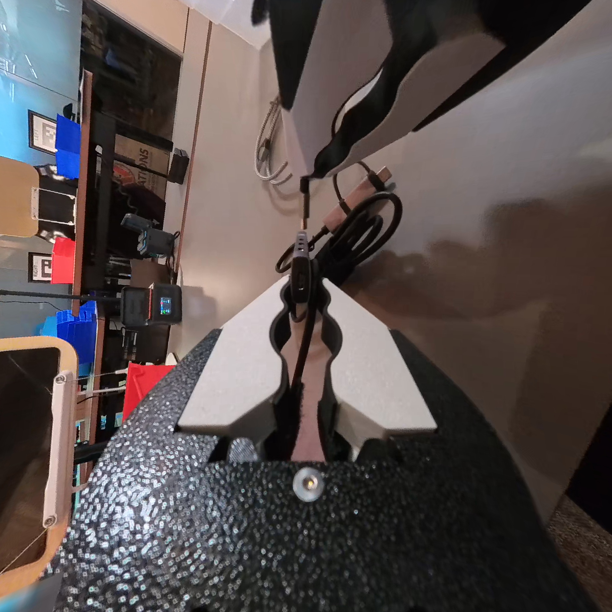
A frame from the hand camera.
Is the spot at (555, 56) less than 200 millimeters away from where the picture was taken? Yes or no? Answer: yes
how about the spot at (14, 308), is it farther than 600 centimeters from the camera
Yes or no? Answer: no
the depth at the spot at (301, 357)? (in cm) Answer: 15.4 centimeters
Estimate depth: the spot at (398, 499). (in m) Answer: 0.048 meters
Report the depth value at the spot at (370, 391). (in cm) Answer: 7.2 centimeters
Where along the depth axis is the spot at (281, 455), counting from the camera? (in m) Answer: 0.227 meters
